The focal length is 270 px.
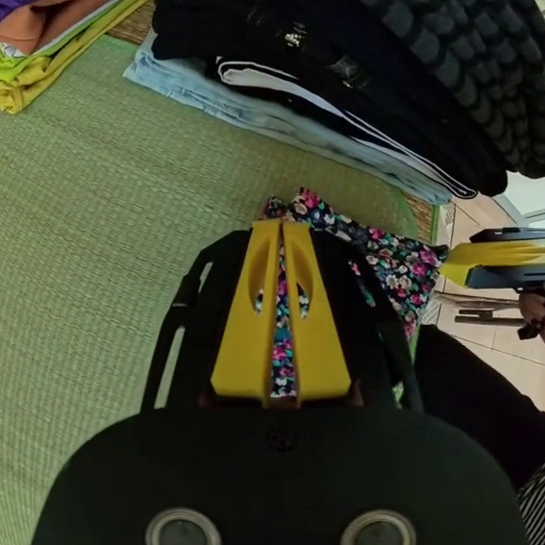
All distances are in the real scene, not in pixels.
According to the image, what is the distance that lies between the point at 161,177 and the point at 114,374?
8.35 inches

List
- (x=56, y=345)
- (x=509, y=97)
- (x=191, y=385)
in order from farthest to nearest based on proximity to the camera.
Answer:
1. (x=56, y=345)
2. (x=509, y=97)
3. (x=191, y=385)

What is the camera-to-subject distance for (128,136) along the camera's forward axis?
0.816 ft

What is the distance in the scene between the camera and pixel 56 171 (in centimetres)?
22.3

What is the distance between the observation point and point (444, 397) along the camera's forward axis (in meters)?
0.306

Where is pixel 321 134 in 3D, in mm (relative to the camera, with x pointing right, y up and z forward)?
(58, 162, 285)

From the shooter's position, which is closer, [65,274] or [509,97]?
[509,97]

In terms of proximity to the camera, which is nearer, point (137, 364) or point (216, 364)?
point (216, 364)

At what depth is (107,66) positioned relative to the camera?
0.776 ft

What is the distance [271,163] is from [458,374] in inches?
15.15

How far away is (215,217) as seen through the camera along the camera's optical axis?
0.907ft

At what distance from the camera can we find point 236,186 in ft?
0.935

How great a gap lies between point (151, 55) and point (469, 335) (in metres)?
1.886

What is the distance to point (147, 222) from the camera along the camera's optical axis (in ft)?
0.838

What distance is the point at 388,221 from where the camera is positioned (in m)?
0.340

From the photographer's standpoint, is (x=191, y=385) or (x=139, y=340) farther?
(x=139, y=340)

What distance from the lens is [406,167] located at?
1.004ft

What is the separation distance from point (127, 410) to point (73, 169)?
0.858ft

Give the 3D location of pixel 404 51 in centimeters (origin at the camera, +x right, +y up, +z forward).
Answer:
(10.6, 17.3, 15.0)

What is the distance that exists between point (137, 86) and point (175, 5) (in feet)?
0.401

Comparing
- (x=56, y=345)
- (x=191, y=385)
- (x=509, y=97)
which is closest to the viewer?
(x=191, y=385)

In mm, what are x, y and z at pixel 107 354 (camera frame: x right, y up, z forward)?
(-168, -88, 242)

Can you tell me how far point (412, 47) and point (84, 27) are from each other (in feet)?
1.257
